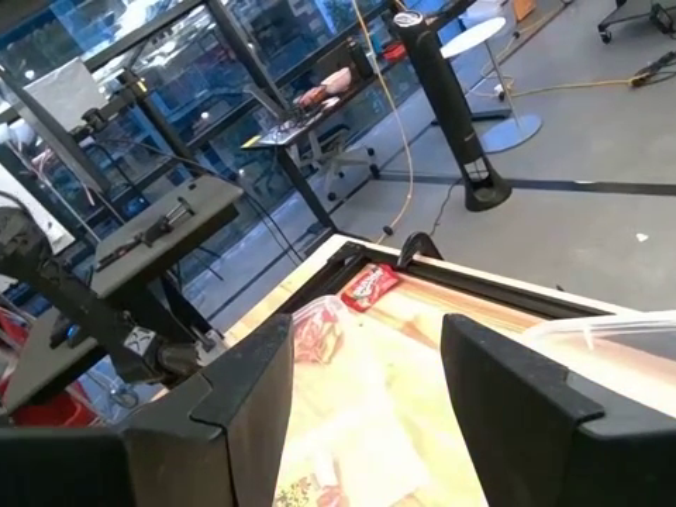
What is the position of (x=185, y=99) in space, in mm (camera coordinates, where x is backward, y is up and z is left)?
(-3510, 1198, 1187)

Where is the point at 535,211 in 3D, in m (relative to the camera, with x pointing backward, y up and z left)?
(-2.224, 0.202, -0.961)

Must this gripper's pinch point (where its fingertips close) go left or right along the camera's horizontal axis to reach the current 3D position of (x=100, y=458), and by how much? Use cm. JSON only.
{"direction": "left", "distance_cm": 2.7}

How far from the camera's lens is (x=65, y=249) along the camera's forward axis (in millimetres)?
2805

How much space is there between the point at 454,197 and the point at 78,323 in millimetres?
2394

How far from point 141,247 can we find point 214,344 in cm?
52.7

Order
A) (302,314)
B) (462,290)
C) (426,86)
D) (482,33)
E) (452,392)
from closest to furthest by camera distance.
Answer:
(452,392)
(462,290)
(302,314)
(426,86)
(482,33)

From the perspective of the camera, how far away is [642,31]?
10.272 feet

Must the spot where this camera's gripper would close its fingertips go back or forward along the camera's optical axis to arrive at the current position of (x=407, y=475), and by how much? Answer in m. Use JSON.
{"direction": "forward", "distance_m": 0.353}

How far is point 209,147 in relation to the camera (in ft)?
11.786

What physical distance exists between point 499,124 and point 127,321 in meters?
3.020

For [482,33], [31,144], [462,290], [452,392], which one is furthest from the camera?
[31,144]

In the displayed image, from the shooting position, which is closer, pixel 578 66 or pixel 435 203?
pixel 435 203

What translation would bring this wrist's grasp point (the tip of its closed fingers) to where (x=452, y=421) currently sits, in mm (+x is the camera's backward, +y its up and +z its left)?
(-376, -160, -113)

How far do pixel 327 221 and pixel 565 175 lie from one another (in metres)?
1.494

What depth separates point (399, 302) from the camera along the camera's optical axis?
0.698m

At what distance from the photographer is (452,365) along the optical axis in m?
0.097

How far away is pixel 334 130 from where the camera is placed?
3.574m

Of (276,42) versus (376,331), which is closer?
(376,331)

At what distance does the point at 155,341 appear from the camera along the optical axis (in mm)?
668

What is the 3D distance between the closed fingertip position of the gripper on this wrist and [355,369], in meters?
0.537

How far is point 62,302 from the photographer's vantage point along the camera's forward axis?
0.588 metres

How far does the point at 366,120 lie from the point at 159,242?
3023mm

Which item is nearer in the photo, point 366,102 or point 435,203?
point 435,203

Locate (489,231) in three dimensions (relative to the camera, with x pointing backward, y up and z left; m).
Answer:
(-2.290, 0.109, -0.757)

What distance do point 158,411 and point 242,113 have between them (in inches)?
149.63

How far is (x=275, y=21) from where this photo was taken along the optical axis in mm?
3634
